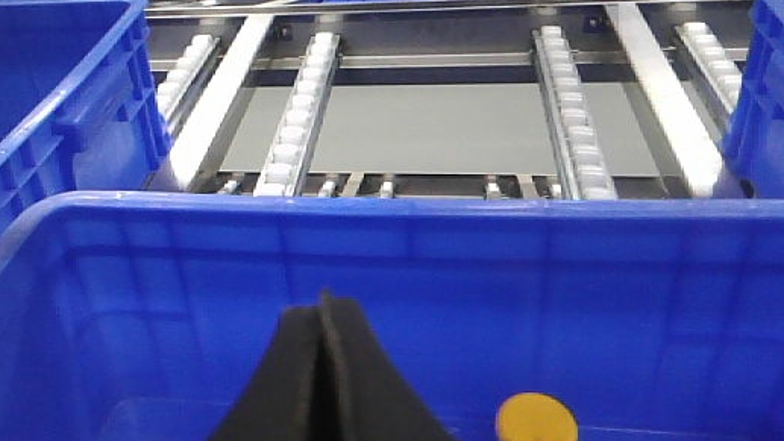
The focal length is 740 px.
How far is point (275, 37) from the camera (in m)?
1.076
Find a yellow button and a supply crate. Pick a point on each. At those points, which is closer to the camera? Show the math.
Yellow button: pixel (534, 423), depth ≈ 36.9 cm
Supply crate: pixel (5, 105), depth ≈ 79.8 cm
Depths: 36.9 < 79.8
Closer: yellow button
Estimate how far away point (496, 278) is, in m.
0.401
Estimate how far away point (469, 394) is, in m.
0.452
